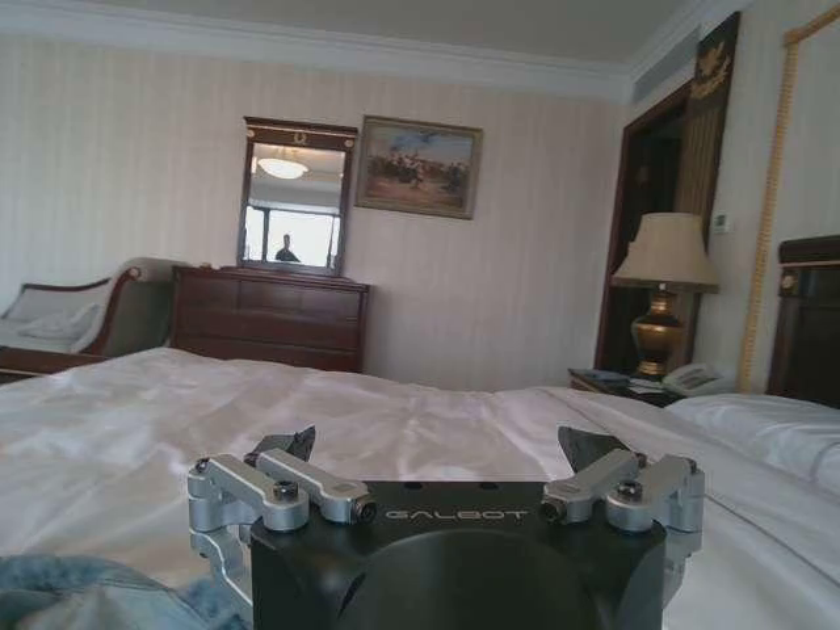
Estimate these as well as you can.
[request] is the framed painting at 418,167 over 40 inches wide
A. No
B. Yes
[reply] A
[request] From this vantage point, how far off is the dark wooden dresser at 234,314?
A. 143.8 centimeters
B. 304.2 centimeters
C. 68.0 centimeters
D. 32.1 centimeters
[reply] B
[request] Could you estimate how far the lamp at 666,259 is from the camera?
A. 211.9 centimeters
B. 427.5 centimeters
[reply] A
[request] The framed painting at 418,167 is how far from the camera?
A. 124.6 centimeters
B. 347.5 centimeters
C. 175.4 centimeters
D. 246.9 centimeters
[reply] B
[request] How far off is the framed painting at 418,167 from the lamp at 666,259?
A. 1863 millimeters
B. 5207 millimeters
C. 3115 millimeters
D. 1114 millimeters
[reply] A
